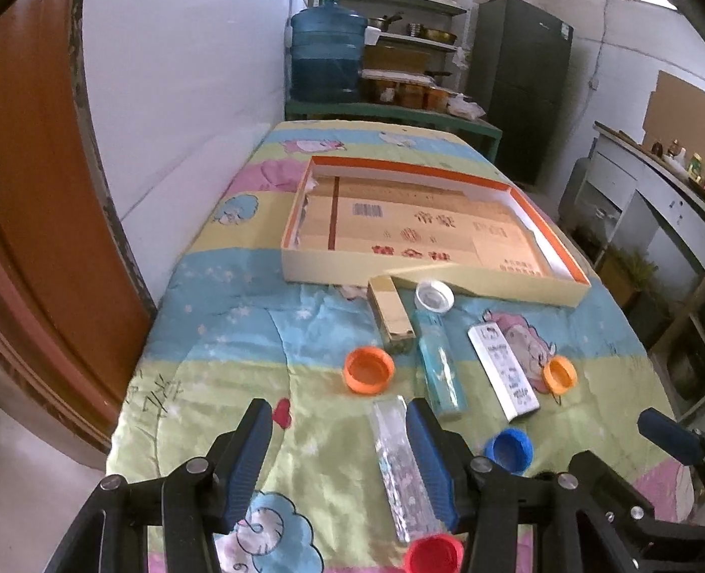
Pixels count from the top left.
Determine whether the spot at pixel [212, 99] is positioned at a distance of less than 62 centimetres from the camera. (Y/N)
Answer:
Y.
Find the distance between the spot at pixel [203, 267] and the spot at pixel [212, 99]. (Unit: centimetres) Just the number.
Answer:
23.6
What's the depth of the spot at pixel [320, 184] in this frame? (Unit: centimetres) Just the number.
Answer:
39.2
